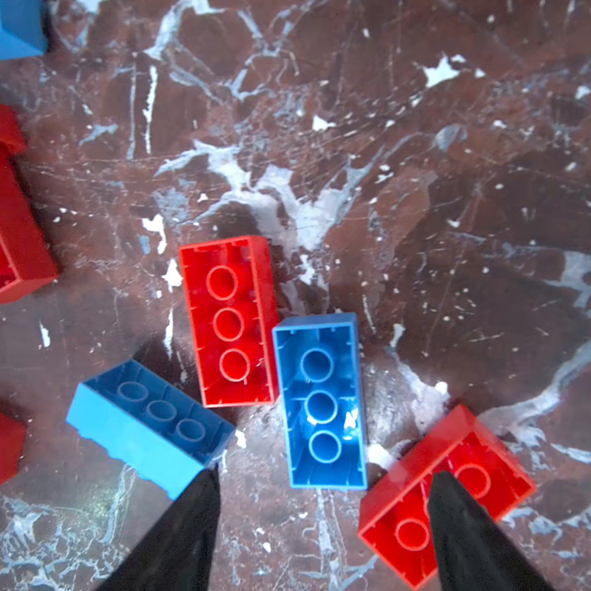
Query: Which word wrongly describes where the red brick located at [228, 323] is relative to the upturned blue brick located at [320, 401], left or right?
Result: right
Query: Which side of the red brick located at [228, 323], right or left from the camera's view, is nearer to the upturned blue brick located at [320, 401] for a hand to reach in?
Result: right
